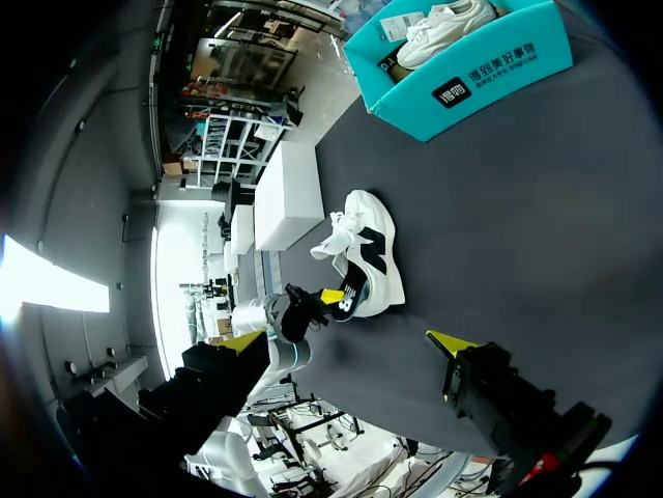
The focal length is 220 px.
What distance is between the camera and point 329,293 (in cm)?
40.9

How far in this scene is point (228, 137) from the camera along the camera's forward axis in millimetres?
3341

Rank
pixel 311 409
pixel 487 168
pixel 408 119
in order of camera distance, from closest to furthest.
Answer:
1. pixel 487 168
2. pixel 408 119
3. pixel 311 409

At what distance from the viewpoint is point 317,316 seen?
17.80 inches

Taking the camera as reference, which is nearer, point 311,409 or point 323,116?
point 311,409

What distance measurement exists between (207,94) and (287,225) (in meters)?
3.173

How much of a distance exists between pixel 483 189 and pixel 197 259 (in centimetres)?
476.8

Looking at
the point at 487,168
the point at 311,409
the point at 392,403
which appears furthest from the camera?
the point at 311,409

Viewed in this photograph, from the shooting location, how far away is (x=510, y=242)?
268 millimetres

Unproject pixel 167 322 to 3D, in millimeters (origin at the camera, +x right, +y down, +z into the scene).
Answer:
(-3558, 1320, 3062)

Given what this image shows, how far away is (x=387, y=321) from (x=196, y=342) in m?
1.504

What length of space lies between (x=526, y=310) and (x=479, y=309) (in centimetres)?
8.7

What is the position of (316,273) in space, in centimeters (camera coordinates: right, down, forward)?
(-10.6, 6.3, 75.2)

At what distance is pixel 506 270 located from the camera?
27.4 cm

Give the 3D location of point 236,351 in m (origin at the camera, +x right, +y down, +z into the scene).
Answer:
(-0.045, 0.039, 0.075)

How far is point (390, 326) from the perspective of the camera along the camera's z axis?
477 millimetres

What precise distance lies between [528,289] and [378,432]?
203.6cm

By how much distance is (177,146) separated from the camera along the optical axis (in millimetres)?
2379

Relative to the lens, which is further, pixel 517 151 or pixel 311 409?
pixel 311 409

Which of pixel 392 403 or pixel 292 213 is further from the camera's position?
pixel 292 213

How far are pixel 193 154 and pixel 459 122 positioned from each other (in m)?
4.248

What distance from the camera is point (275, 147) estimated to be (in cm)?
364.7

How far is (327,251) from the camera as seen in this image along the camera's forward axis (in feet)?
1.317
